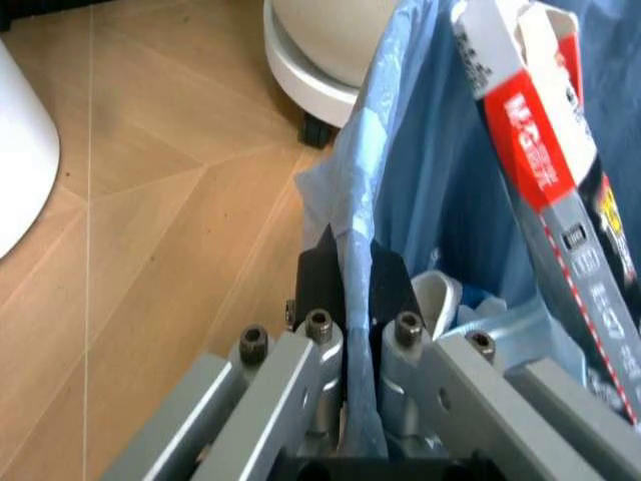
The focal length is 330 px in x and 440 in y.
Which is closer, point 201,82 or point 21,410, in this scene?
point 21,410

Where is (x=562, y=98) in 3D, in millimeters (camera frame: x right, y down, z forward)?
(83, -36, 110)

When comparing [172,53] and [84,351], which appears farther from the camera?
[172,53]

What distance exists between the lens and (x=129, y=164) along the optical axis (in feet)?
1.910

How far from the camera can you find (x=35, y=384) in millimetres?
435

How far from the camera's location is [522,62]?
108 millimetres

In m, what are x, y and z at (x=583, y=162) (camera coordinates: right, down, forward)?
(0.094, -0.020, 0.114)

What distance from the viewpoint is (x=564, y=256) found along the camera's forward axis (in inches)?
4.93

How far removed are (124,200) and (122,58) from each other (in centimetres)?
28.7

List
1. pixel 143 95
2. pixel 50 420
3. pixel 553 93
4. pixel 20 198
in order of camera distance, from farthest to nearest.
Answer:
pixel 143 95
pixel 20 198
pixel 50 420
pixel 553 93

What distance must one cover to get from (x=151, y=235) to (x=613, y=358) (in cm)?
55.7

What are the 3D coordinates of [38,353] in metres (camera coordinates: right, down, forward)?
(-0.387, 0.118, 0.451)

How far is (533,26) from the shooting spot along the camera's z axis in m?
0.107

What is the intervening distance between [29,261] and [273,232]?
0.378 m

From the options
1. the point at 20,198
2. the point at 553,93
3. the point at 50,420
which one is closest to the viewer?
the point at 553,93

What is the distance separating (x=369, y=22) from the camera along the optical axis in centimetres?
42.0

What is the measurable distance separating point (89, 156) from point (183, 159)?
169mm

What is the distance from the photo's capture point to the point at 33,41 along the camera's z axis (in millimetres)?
700

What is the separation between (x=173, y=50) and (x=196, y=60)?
5.8cm

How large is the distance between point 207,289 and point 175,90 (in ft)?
1.138

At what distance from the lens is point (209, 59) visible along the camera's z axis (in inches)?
27.50

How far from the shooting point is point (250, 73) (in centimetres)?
68.4

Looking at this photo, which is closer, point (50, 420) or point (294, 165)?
point (50, 420)
